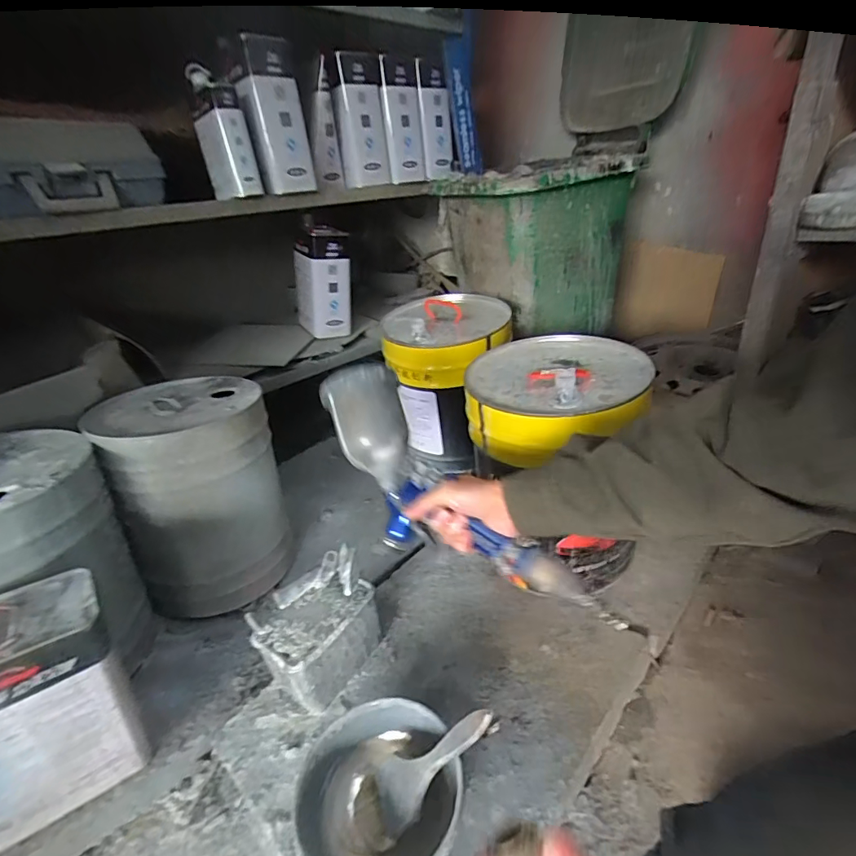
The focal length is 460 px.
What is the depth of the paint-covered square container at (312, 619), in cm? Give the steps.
Edge pixels: (267, 667), (374, 589)
Physical size: about 19.0 cm
Size in the image = sqrt((374 - 267)^2 + (667 - 589)^2) = 132 px
Depth = focal length * physical size / size in the image = 460 * 19.0 / 132 = 66.2 cm
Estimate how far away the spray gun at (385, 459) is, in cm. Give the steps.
Edge pixels: (360, 363), (577, 602)
Physical size: about 38.0 cm
Size in the image = sqrt((577 - 360)^2 + (602 - 363)^2) = 323 px
Depth = focal length * physical size / size in the image = 460 * 38.0 / 323 = 54.1 cm
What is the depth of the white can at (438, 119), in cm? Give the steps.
Edge pixels: (427, 60), (438, 179)
Physical size: about 29.1 cm
Size in the image = sqrt((438 - 427)^2 + (179 - 60)^2) = 120 px
Depth = focal length * physical size / size in the image = 460 * 29.1 / 120 = 111.5 cm
